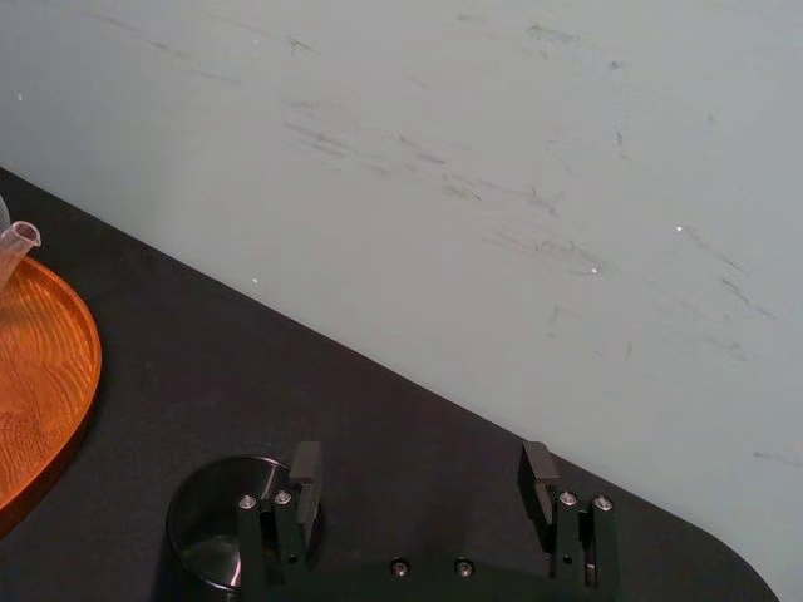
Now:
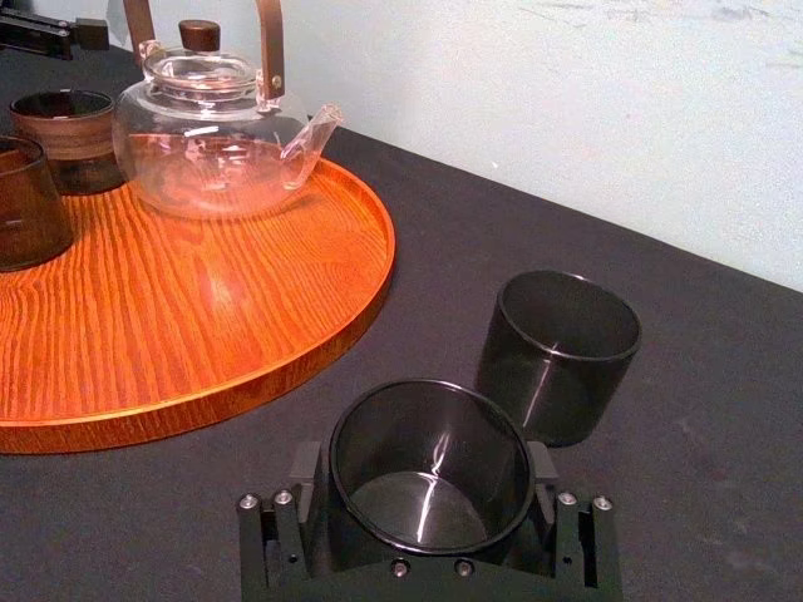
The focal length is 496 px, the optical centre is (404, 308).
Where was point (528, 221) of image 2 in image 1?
[277, 351]
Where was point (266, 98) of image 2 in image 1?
out of view
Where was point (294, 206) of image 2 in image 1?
out of view
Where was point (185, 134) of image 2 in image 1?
out of view
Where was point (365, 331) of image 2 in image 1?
[18, 520]
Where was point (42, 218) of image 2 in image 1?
out of view
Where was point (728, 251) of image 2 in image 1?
[461, 390]
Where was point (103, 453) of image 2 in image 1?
out of view
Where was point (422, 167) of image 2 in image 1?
[174, 276]
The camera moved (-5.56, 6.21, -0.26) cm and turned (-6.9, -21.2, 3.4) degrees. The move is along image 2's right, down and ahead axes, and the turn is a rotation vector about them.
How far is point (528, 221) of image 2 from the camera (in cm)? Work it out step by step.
Same point in image 1: (277, 351)
Lens distortion: small
Without the rotation = (277, 351) rotated by (6.9, 21.2, -3.4) degrees = (465, 292)
Parallax in y = 292 - 221 = 71 px
Pixels from centre = 292 - 308 = -16 px
Depth = (focal length * move down - pixels from centre * move ahead) / parallax = (496 * 6.21 - (-16) * (-0.26)) / 71 = (3080.16 - 4.16) / 71 = 3076 / 71 = 43.3 cm
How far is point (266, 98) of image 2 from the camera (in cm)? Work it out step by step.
Same point in image 1: out of view, so can't triangulate
Depth by eye ~ 33.2 cm
